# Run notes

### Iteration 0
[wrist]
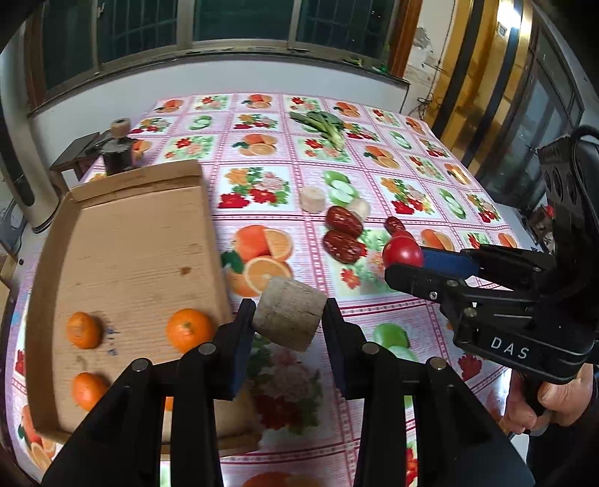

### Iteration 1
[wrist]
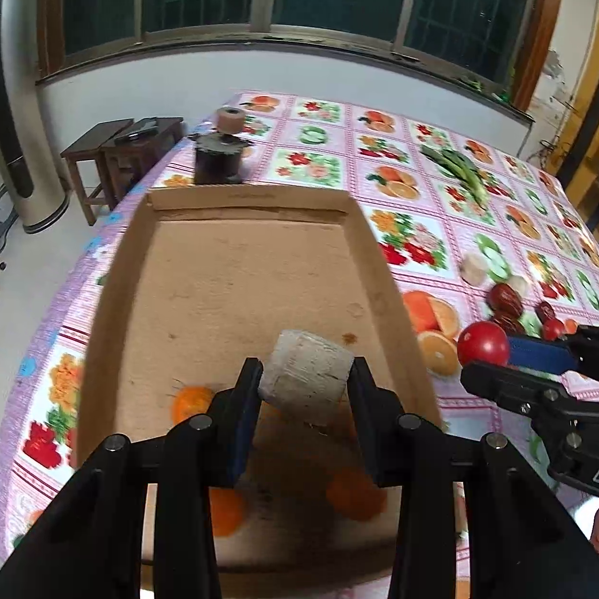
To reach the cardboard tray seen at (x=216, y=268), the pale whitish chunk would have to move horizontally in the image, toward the left.
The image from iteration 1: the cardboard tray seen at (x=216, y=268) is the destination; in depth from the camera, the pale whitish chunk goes farther
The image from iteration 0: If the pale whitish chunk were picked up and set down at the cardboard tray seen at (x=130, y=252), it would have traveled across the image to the left.
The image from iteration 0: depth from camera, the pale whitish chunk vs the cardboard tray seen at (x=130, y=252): closer
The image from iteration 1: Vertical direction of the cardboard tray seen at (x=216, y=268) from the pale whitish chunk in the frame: up
